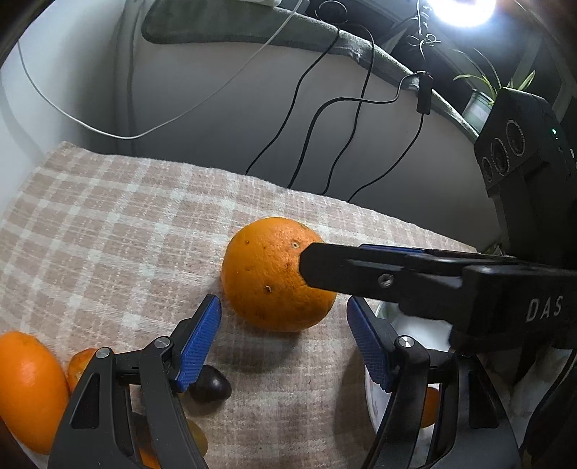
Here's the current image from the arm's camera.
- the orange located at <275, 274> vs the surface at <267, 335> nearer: the orange located at <275, 274>
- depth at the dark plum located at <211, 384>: 0.096 meters
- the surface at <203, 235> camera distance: 0.167 meters
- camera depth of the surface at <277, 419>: 0.106 meters
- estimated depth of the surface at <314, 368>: 0.135 meters
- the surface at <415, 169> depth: 0.363 meters
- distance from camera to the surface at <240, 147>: 0.340 meters
